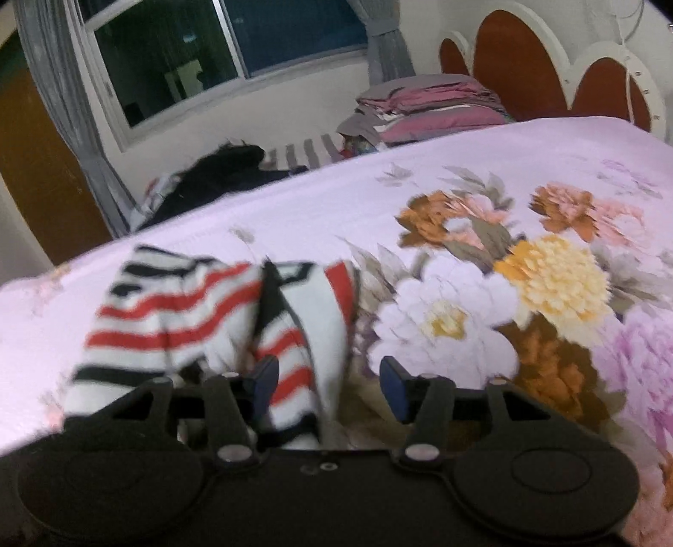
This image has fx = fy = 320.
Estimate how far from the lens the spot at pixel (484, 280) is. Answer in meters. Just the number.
0.257
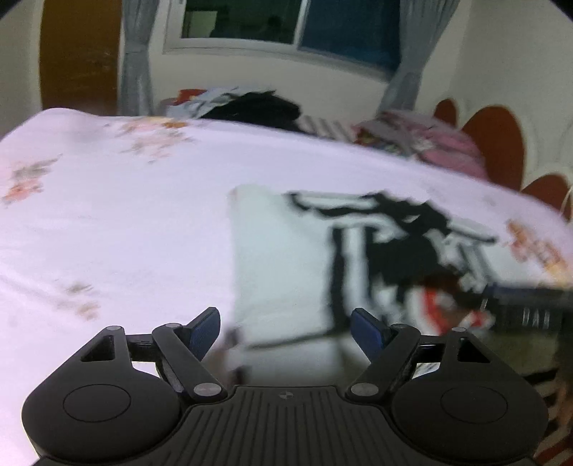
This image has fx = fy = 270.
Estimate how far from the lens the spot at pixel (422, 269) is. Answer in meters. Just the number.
0.257
